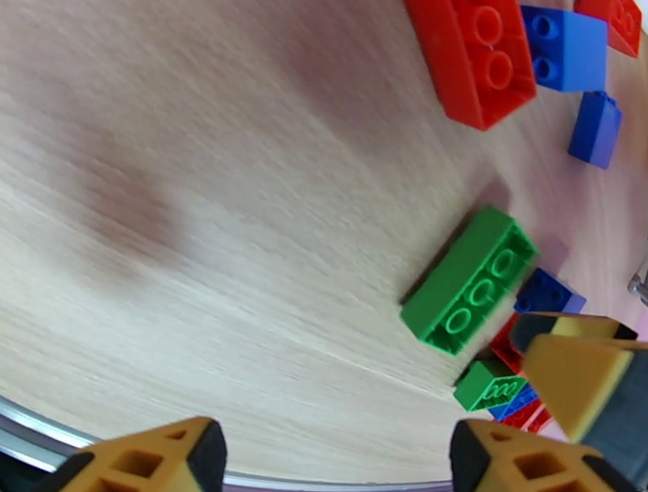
In the real scene, point (364, 489) and point (191, 408) are separated by 227 millimetres, point to point.
Comparing how far point (364, 489) and point (183, 344) are from the camera, the farther is point (364, 489).
Of point (80, 300) and point (191, 408), the more remote from the camera is point (191, 408).
Point (249, 250) is at a depth of 126 millimetres.
The photo places point (262, 311) at a depth of 141 millimetres.
Point (317, 163) has a depth from the camera of 121 millimetres.
A string stretched from point (317, 163) to point (80, 300) would measure 91 millimetres.
